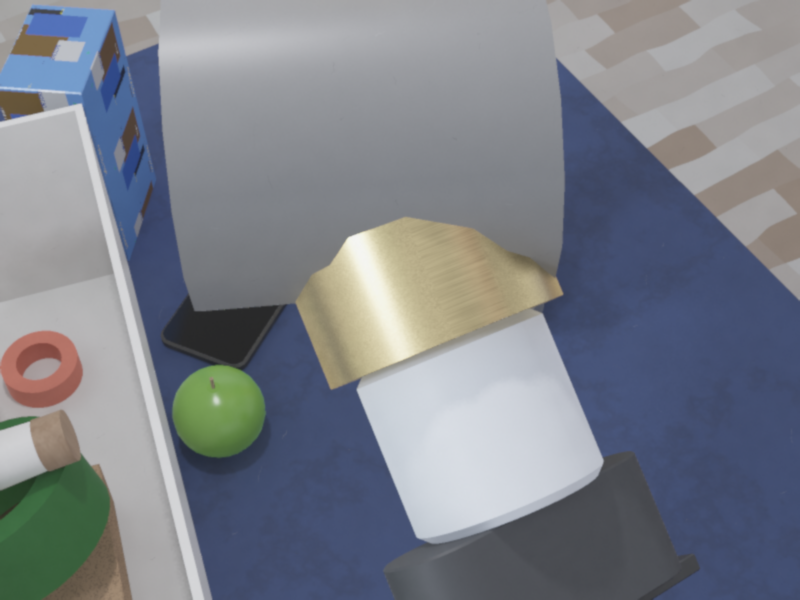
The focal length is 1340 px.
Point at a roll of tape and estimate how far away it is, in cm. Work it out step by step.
Location: (49, 385)
Endpoints: (6, 384), (77, 353)
Apparent size = sqrt((77 - 6)^2 + (384 - 353)^2) = 77 px
Real size ≈ 5.2 cm
Distance = focal length * real size / apparent size = 1340 * 5.2 / 77 = 90.5 cm
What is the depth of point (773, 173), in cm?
204.9
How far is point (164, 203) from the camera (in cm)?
105.8
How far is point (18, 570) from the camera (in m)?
0.73
